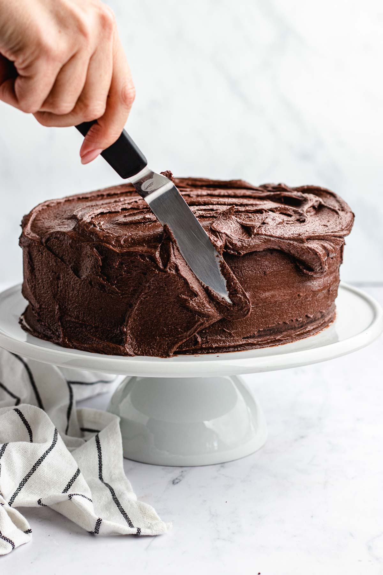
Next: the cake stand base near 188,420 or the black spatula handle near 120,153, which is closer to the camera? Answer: The black spatula handle.
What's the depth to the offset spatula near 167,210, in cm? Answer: 61.9 cm.
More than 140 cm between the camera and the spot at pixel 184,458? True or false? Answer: False.
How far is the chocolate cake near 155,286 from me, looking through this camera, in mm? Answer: 626 mm.
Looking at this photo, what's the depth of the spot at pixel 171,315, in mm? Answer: 631 mm.
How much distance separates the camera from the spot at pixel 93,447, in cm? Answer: 66.8 cm.
